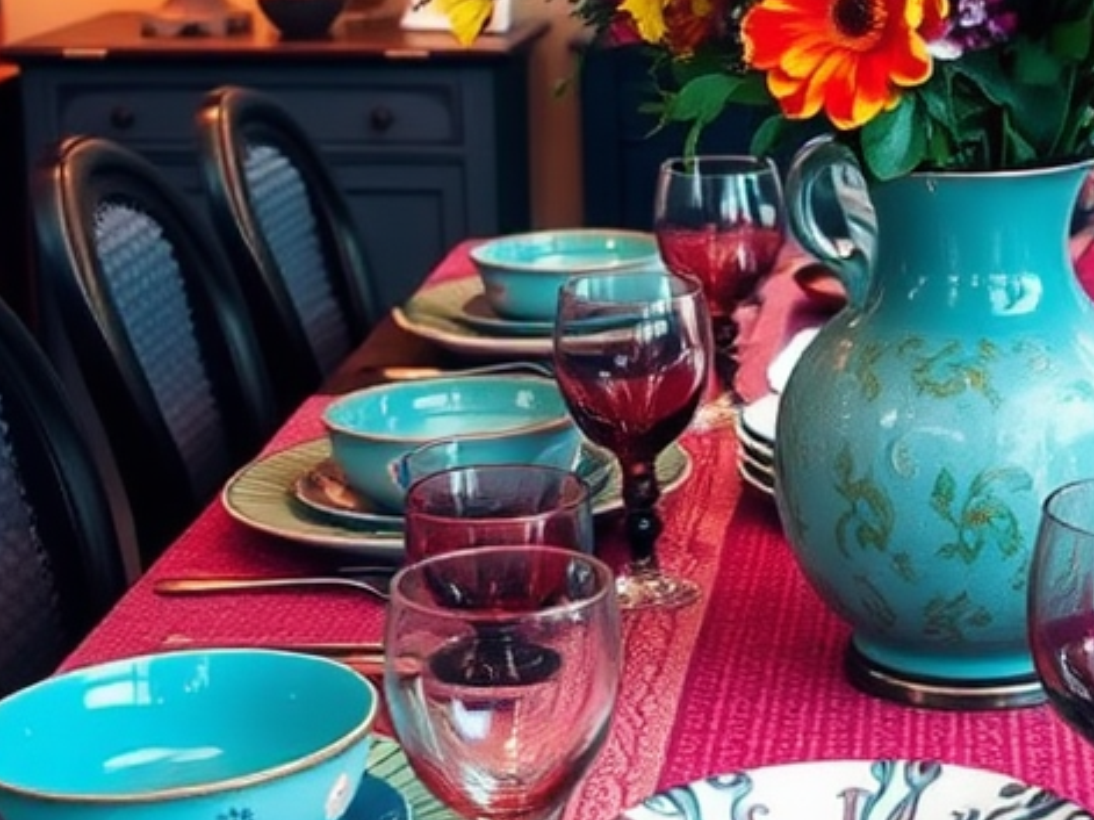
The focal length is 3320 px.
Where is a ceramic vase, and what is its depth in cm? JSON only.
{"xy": [948, 419], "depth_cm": 164.5}
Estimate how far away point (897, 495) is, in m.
1.65
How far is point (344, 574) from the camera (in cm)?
189.9
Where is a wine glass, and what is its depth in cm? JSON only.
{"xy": [505, 753], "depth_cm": 129.9}
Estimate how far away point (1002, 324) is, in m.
1.67
